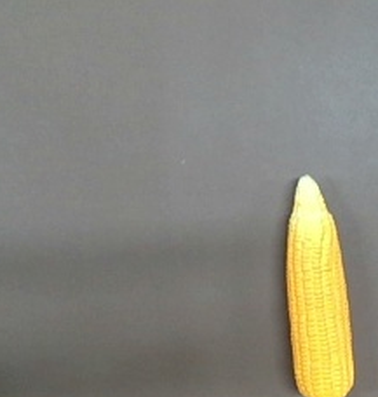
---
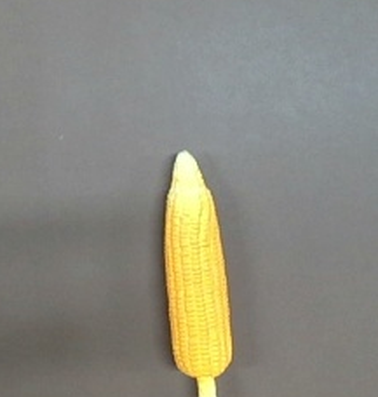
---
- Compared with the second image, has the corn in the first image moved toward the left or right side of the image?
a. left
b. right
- b. right
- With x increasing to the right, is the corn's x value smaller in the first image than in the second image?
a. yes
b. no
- b. no
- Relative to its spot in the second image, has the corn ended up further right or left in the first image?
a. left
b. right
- b. right
